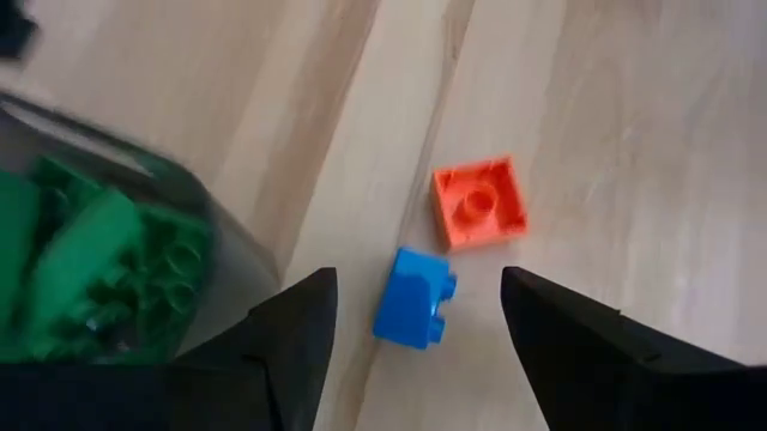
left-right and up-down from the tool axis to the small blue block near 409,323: Left 0.1 cm / down 3.4 cm
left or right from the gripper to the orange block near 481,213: Right
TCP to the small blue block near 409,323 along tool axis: 2.8 cm
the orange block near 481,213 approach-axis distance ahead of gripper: 5.0 cm
